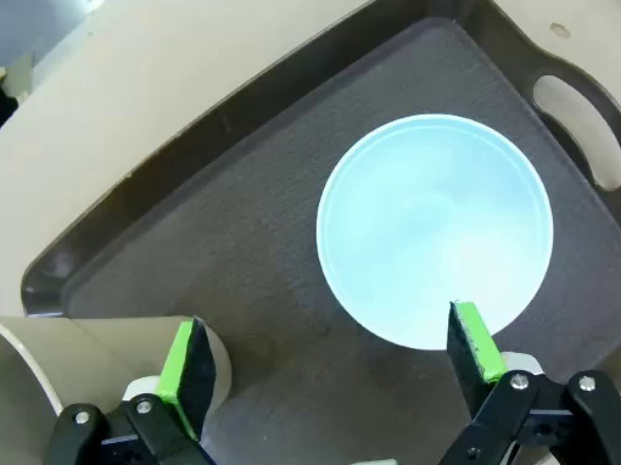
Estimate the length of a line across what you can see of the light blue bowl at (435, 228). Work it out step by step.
Real size ≈ 11.4 cm
Opposite edges: (322, 266), (547, 194)
Apparent size = √((547 - 322)² + (266 - 194)²) = 236 px
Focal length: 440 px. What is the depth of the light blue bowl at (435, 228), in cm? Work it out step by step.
Depth = focal length × real size / apparent size = 440 × 11.4 / 236 = 21.3 cm
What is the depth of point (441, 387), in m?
0.240
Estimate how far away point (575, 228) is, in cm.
25.4
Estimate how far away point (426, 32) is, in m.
0.284
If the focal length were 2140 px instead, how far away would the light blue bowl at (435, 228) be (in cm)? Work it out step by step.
Depth = focal length × real size / apparent size = 2140 × 11.4 / 236 = 103.4 cm
